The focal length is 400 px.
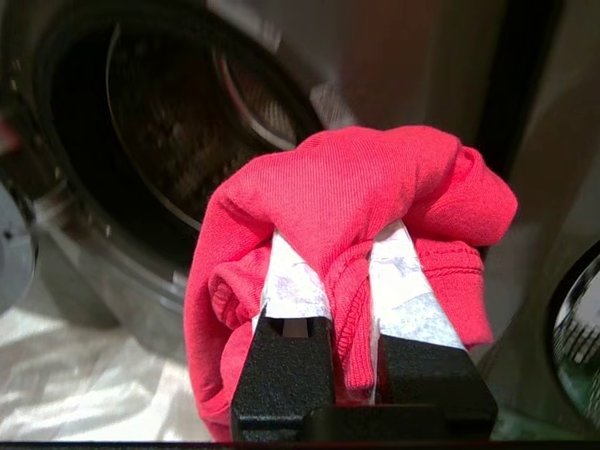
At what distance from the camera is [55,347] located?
1.030 metres

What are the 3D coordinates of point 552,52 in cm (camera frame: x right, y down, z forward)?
(15.9, -10.9, 25.0)

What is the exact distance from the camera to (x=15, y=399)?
0.941 metres

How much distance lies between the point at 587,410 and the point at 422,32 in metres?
0.450

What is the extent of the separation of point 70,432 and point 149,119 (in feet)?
2.273

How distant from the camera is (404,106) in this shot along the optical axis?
310 mm

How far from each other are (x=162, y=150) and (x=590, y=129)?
0.691 m

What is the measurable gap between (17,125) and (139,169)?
19.9 centimetres

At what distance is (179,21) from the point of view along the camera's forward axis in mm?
376

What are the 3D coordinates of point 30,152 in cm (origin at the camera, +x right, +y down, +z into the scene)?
(-39.2, -10.6, 58.5)

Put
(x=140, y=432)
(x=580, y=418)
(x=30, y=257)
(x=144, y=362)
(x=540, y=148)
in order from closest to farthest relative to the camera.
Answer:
(x=540, y=148) → (x=580, y=418) → (x=30, y=257) → (x=140, y=432) → (x=144, y=362)

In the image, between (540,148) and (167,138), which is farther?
(167,138)

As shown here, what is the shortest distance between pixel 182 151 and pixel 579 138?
2.286ft

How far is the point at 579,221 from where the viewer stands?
0.299 m

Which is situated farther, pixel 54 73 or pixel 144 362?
pixel 144 362

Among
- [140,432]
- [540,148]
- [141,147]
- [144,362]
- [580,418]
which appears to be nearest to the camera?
[540,148]

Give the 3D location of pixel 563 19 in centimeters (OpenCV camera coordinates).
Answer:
(15.7, -12.2, 23.6)

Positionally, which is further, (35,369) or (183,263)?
(35,369)

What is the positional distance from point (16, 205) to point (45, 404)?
59.9 centimetres

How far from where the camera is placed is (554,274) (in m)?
0.346

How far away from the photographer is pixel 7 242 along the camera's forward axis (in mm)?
603

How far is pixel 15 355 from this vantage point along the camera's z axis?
1024 millimetres

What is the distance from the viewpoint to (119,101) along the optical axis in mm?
666
